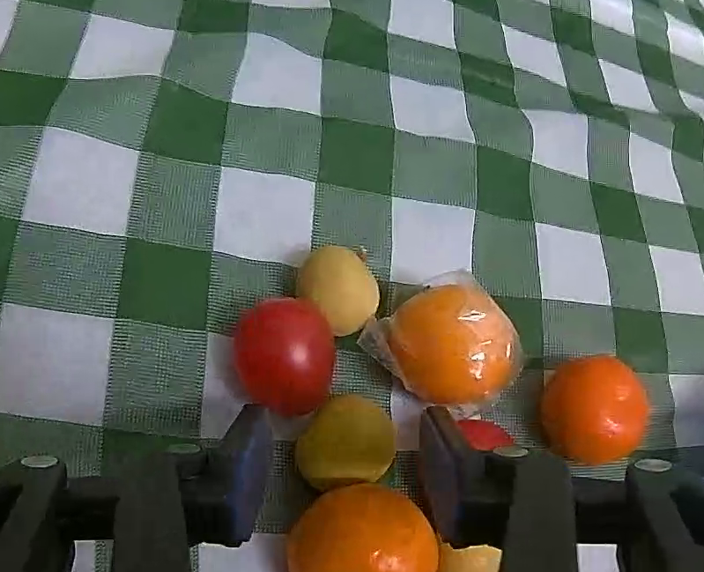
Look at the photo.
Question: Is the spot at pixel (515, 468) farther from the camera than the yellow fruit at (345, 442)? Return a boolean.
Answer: False

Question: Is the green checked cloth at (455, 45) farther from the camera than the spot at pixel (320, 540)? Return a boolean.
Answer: True

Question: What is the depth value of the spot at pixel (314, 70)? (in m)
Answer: Looks like 0.242 m.

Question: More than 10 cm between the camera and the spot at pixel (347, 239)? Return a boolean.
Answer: True

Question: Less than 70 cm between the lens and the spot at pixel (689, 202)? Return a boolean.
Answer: True

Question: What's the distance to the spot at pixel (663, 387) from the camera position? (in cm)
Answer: About 24.1 cm from the camera.

